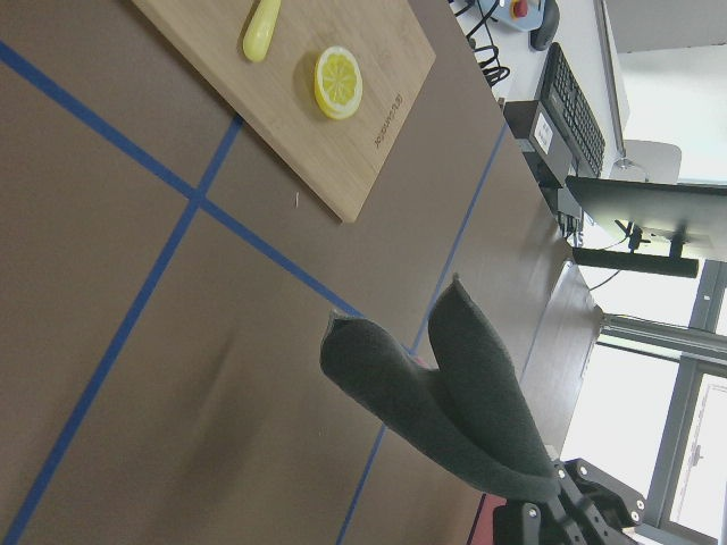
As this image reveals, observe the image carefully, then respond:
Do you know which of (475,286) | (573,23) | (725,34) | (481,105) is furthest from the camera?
(725,34)

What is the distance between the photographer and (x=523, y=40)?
1042mm

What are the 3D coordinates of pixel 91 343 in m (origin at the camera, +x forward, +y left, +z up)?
(0.394, 0.203, -0.051)

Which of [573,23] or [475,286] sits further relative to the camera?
[573,23]

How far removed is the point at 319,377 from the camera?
1.951ft

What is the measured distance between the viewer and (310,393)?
0.59 meters

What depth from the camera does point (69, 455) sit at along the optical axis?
39.4 cm

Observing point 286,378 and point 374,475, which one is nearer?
point 286,378

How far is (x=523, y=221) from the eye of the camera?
938 mm

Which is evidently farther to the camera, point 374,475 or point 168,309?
point 374,475

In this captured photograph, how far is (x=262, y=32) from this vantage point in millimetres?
436

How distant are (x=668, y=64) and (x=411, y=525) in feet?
7.25

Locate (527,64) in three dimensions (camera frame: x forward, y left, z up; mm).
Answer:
(1071, -331, 429)

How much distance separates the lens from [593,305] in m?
1.34

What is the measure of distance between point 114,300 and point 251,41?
234 millimetres

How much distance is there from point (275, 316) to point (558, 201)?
855 mm

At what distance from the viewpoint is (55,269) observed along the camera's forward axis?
0.37 meters

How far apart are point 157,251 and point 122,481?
19.0cm

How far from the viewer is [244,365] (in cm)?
50.9

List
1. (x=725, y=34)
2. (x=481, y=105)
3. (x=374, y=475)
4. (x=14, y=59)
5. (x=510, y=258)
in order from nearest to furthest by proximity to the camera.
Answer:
(x=14, y=59) → (x=374, y=475) → (x=481, y=105) → (x=510, y=258) → (x=725, y=34)

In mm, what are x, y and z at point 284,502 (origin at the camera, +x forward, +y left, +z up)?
(581, 87, -250)

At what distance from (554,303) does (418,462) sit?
0.52m

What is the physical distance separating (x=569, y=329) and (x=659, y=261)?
9.73 inches
